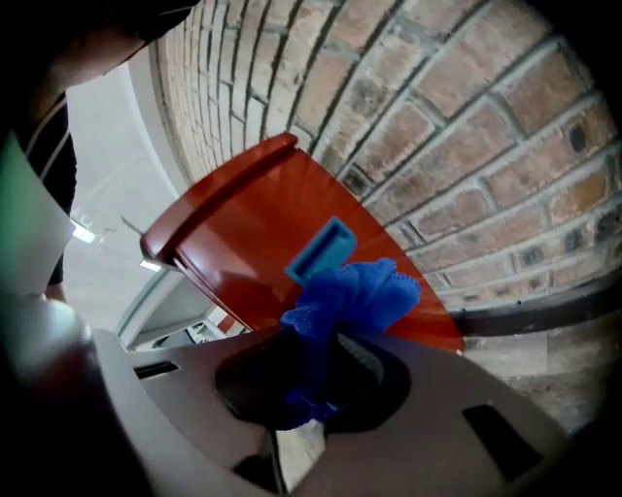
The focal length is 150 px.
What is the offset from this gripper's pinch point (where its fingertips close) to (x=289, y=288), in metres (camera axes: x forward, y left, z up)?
(0.015, 0.014, 0.020)

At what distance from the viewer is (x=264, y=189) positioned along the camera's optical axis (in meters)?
0.129

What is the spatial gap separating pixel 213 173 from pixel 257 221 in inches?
2.40

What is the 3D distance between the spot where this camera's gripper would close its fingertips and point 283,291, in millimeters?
28

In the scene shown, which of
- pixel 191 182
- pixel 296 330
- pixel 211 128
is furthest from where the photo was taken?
pixel 191 182

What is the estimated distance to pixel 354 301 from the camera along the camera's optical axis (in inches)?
3.99

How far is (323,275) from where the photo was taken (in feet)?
0.345

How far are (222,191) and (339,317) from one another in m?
0.148

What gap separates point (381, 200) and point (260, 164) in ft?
0.569

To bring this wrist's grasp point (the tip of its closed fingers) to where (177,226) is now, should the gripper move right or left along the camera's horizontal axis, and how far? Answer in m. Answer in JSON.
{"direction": "left", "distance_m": 0.115}

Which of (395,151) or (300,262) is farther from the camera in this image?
(395,151)

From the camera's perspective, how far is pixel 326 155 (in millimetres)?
208

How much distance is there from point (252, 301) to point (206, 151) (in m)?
0.619

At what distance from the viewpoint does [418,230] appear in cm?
19.8

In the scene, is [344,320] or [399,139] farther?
[399,139]

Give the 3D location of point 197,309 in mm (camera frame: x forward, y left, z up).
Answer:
(1030, 998, -518)

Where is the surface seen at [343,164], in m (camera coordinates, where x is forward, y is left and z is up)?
(0.203, -0.045, 0.128)

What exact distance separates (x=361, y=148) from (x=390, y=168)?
0.155ft

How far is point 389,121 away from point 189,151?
2.943 feet

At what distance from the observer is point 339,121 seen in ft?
0.512

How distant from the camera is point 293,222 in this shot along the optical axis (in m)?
0.132

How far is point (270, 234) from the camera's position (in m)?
0.129

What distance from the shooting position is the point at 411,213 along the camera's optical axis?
18.8 centimetres

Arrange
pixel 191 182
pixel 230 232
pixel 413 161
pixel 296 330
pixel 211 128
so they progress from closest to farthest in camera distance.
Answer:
1. pixel 296 330
2. pixel 230 232
3. pixel 413 161
4. pixel 211 128
5. pixel 191 182

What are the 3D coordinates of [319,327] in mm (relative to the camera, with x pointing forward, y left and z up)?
(91, -4, -52)

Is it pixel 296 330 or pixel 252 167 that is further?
pixel 252 167
